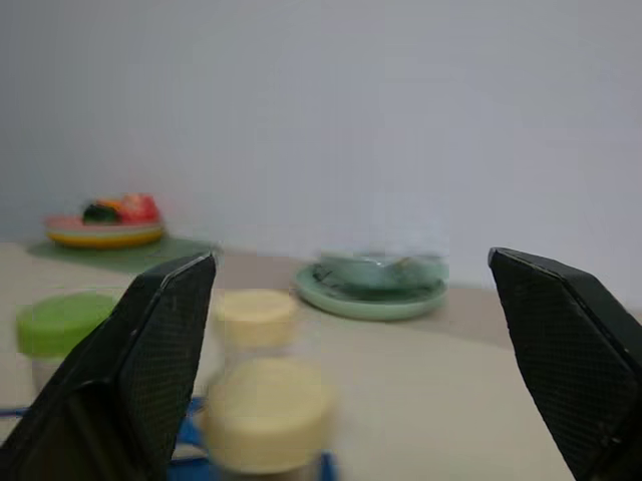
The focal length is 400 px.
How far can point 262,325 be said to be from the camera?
162 millimetres

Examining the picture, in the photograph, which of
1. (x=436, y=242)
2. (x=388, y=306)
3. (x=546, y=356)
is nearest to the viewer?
(x=546, y=356)

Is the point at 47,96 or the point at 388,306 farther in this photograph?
the point at 47,96

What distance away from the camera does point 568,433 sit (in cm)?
7.1

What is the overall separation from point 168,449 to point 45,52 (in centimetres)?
102.7

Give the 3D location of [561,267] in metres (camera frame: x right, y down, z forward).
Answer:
(0.050, 0.006, 0.079)

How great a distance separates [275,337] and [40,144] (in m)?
0.966

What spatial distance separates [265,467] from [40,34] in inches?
40.79

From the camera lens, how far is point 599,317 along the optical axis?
0.064 meters

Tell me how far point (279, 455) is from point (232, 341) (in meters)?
0.065

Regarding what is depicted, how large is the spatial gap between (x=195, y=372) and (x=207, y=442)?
4.1 centimetres

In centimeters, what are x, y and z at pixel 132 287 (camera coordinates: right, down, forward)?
(-3.4, 0.9, 7.3)

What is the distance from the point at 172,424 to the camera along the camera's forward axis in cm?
7.1

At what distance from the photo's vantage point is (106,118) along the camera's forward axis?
0.812 m

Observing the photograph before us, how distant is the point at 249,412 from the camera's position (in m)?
0.109

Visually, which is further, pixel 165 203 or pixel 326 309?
pixel 165 203

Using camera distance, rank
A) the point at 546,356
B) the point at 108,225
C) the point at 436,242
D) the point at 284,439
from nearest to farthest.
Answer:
the point at 546,356 < the point at 284,439 < the point at 436,242 < the point at 108,225

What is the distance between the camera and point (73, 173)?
86.5 cm

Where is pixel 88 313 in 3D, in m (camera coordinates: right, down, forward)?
(-0.088, 0.029, 0.153)

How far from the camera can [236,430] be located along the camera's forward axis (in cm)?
10.8

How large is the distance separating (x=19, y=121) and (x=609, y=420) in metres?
1.130

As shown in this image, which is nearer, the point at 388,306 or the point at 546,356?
the point at 546,356

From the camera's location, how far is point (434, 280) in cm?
46.6
